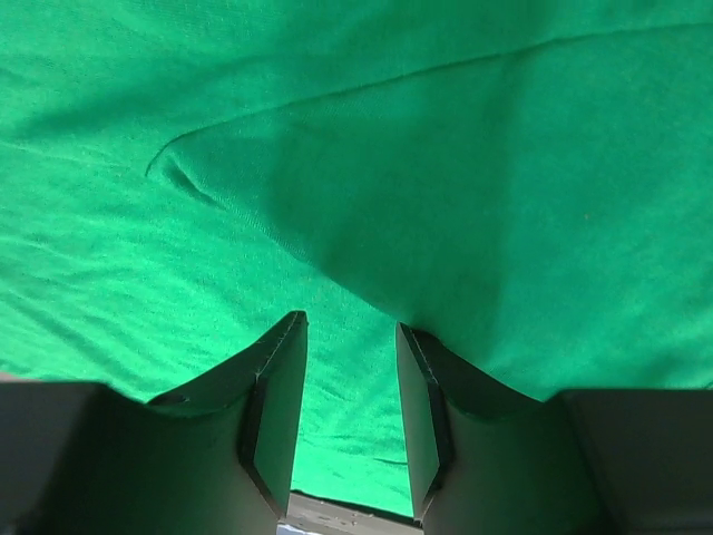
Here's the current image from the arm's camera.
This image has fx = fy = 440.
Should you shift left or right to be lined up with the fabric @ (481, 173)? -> right
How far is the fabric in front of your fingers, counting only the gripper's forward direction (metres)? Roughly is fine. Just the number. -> 0.01
